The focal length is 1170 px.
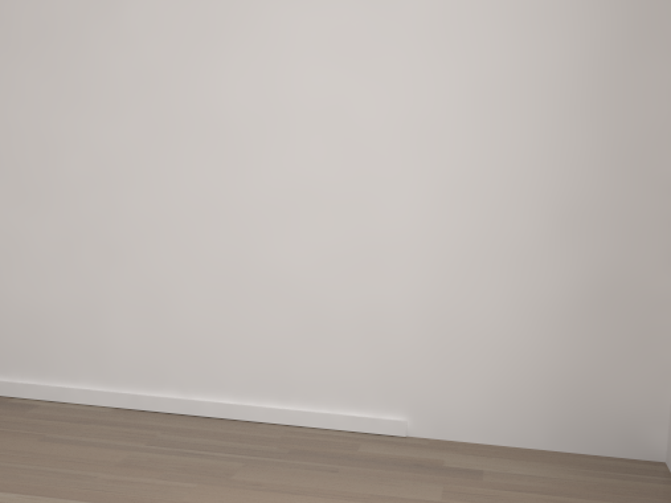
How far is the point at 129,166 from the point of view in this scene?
475 centimetres

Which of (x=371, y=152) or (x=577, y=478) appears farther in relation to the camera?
(x=371, y=152)

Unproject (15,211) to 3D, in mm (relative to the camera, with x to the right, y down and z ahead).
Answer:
(-1321, -167, 4840)

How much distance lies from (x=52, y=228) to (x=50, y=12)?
2.88 feet

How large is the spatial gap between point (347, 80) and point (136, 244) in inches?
42.6

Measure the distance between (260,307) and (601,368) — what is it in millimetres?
1360

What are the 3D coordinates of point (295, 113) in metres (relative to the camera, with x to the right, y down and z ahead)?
(-0.16, -0.55, 4.64)

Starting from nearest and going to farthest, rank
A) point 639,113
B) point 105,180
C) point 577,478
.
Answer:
1. point 577,478
2. point 639,113
3. point 105,180

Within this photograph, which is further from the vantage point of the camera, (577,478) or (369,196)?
(369,196)

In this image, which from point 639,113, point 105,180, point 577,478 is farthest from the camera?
point 105,180

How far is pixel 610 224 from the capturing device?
4.49 meters

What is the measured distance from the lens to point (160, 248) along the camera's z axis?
4757 mm

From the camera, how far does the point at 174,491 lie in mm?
3667

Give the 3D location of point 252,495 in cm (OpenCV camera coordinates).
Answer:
(-26, 77, 368)

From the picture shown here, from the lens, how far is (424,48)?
4548mm

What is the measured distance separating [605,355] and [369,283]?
95 centimetres

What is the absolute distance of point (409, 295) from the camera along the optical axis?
15.1ft

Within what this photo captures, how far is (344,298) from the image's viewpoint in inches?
183

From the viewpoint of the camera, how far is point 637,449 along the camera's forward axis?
452 centimetres

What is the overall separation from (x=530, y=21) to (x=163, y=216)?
1.64m

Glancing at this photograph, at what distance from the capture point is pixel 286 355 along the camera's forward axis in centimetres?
470

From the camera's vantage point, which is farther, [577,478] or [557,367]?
[557,367]

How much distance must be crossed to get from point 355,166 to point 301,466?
1226 millimetres
